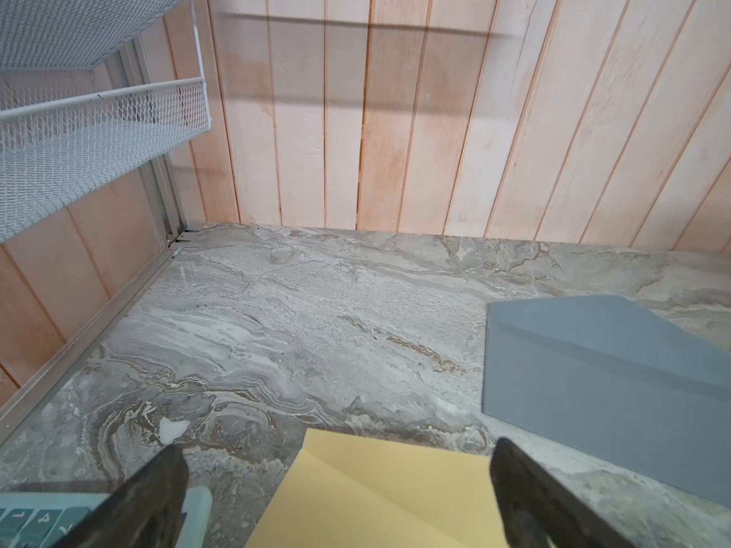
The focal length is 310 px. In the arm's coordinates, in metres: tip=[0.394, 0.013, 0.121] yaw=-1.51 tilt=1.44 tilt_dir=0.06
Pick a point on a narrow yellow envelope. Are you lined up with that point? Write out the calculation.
Narrow yellow envelope: pixel (363, 492)
Where the gripper would land, going straight down: below the image
Gap right in the image: about 0.017 m
Gap up in the image: about 0.037 m
Image right, in the arm's axes = (cos(yaw), sin(yaw)) = (cos(-1.51), sin(-1.51)) = (0.061, -0.998)
Image up, in the arm's axes = (-sin(yaw), cos(yaw)) = (0.998, 0.061)
Move = gap right * image right + gap up * image up = 0.017 * (0.061, -0.998) + 0.037 * (0.998, 0.061) = (0.038, -0.015) m
New position = tip + move = (0.394, 0.013) + (0.038, -0.015) = (0.432, -0.002) m
Distance to move = sqrt(0.038^2 + (-0.015)^2) = 0.041 m
Lined up (within 0.02 m)? 0.041 >= 0.02, so no
